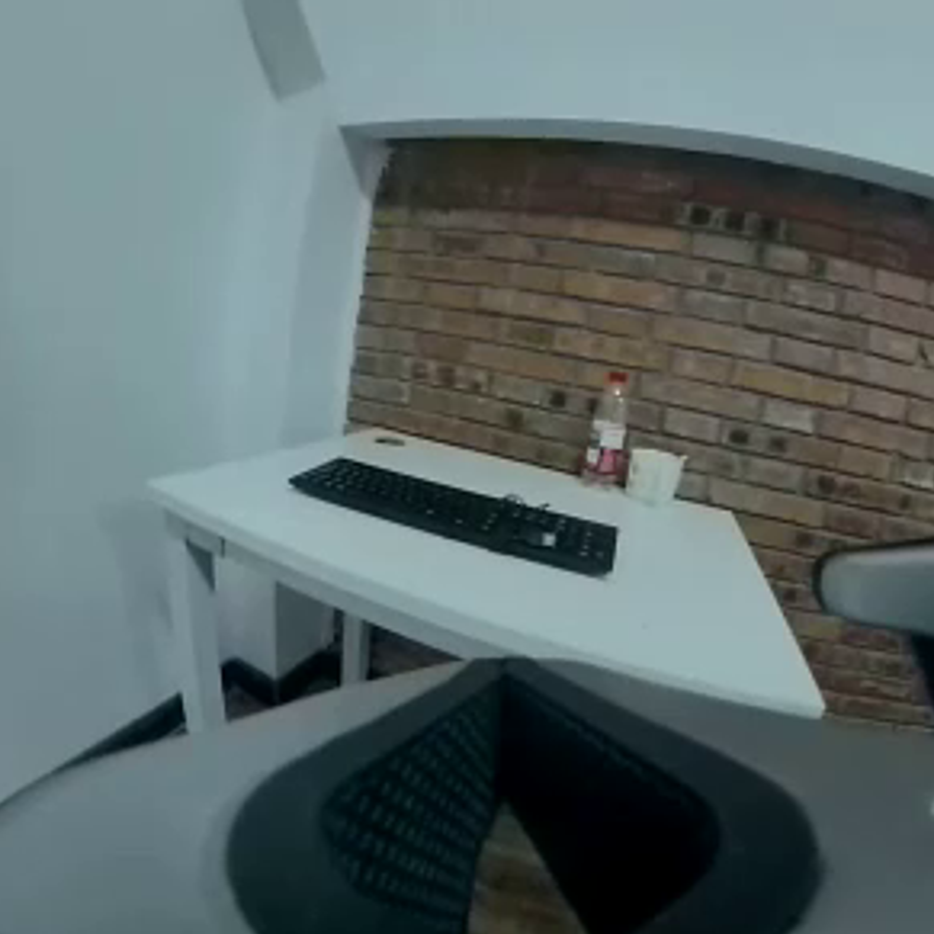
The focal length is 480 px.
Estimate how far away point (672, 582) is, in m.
0.558
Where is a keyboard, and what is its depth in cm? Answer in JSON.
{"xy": [454, 515], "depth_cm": 61.0}
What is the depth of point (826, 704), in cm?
88.2
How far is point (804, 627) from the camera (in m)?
0.880
